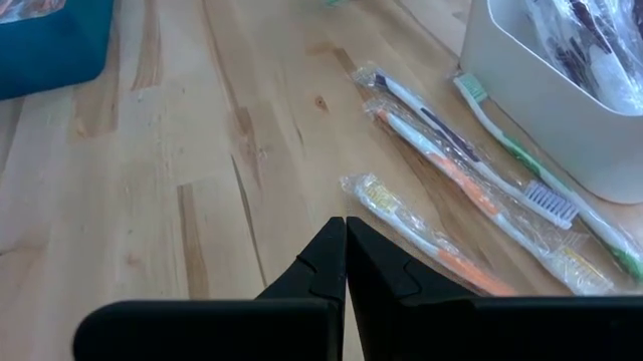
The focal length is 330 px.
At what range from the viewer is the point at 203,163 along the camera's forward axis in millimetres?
250

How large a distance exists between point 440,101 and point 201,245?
216mm

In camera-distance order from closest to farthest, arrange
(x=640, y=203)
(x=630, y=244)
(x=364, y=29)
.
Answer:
(x=630, y=244) < (x=640, y=203) < (x=364, y=29)

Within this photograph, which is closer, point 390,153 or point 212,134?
point 390,153

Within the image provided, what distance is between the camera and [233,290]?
0.192m

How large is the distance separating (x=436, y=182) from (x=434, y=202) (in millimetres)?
17

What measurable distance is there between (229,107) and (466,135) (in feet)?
0.645

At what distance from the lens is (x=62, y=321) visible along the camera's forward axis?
0.187m

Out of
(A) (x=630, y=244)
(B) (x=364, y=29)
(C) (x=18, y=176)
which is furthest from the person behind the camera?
(B) (x=364, y=29)

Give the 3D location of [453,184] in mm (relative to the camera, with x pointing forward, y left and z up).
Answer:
(224, -92, -4)

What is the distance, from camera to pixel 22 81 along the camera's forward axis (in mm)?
300

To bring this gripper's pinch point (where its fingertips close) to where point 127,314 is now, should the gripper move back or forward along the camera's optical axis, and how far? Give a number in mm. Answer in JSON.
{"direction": "back", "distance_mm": 74}

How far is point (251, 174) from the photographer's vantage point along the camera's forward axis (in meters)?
0.241

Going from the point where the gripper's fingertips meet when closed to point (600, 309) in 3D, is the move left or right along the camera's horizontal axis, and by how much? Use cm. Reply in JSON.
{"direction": "right", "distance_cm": 2.0}

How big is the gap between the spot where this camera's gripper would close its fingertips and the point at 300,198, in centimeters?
12.0

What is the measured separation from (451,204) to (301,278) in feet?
0.580

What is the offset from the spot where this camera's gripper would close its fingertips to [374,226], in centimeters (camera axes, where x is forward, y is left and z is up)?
(10.1, -2.4, -1.2)

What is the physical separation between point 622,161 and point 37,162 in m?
0.409

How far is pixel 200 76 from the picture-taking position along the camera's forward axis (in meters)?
0.313

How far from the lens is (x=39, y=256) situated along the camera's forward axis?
21.2 cm

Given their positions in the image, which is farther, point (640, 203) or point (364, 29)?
point (364, 29)

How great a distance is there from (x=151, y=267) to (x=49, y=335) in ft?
0.200

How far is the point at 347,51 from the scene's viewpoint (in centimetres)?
32.2

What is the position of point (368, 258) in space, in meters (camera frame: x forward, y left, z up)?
(0.075, -0.011, -0.019)

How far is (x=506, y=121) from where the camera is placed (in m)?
0.253

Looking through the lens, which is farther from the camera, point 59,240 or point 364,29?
point 364,29

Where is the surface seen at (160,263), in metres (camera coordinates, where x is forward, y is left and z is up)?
(0.205, 0.101, -0.054)
